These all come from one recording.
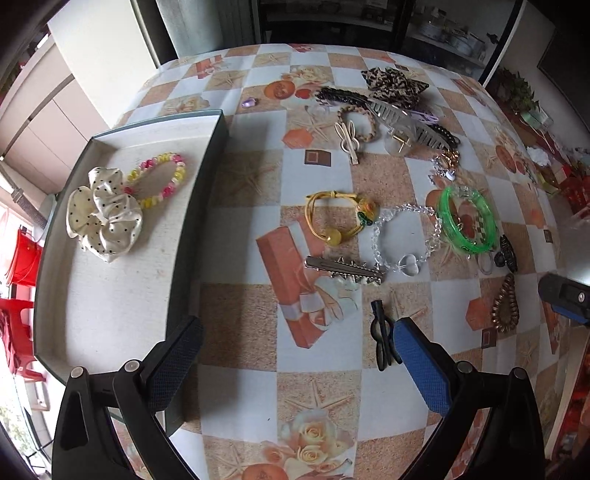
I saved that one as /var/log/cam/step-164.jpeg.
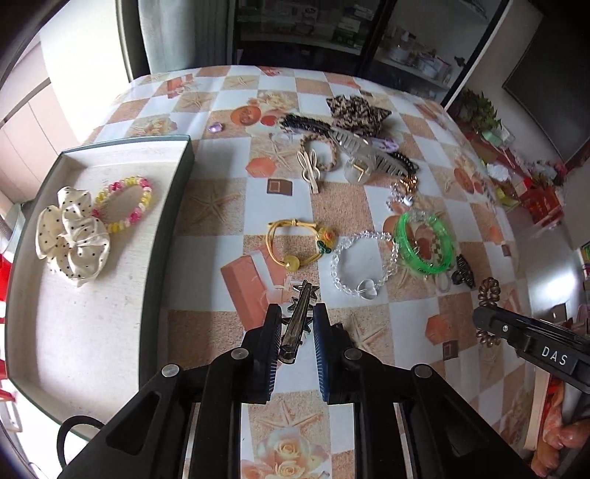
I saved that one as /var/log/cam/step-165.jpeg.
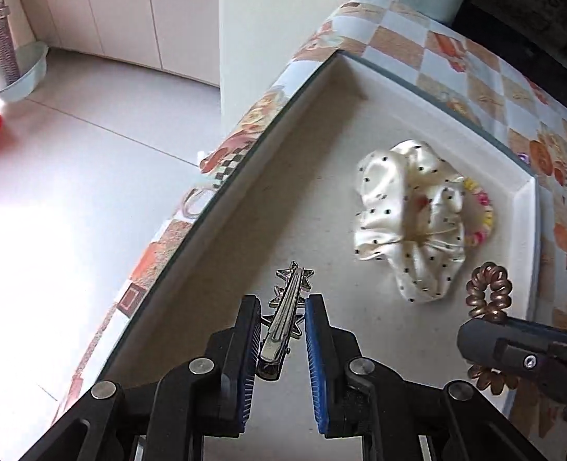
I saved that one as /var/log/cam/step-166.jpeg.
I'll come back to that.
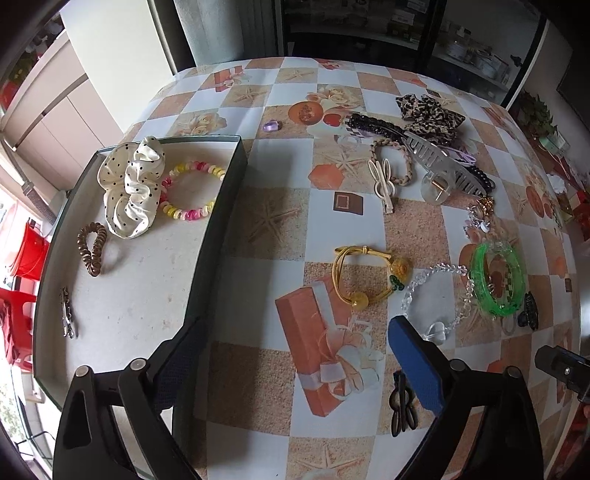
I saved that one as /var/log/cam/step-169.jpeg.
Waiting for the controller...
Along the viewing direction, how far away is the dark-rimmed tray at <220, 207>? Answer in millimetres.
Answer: approx. 160 mm
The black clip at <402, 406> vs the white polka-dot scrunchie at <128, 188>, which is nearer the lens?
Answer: the black clip
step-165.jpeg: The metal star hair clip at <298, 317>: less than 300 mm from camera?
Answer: yes
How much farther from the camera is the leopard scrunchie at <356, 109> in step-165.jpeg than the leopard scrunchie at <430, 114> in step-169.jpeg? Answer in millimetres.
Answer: 63 mm
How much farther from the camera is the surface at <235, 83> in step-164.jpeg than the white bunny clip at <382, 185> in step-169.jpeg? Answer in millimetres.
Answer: 69 mm
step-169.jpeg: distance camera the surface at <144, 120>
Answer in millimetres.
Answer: approx. 249 mm
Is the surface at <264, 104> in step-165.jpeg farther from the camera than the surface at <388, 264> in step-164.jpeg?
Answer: yes
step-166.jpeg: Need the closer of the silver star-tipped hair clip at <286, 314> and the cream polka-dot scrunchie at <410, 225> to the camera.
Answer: the silver star-tipped hair clip
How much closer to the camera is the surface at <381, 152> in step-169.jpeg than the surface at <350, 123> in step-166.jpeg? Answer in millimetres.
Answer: 34 mm
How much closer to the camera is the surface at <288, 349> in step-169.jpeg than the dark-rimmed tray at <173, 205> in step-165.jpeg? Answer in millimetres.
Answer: 28 mm
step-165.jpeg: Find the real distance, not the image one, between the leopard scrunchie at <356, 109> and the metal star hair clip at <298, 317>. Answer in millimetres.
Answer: approx. 275 mm
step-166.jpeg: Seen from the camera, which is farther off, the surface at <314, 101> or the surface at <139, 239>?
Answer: the surface at <139, 239>
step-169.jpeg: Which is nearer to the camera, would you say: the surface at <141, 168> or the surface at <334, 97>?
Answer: the surface at <141, 168>
